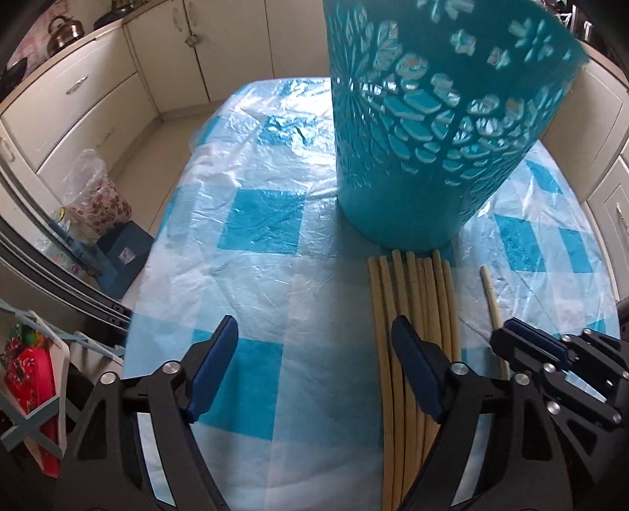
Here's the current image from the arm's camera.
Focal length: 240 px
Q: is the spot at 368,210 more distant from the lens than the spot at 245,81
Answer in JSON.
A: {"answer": false}
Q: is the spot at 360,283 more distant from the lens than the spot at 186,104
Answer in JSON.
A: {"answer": false}
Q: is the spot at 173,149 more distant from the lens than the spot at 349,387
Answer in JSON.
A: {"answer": true}
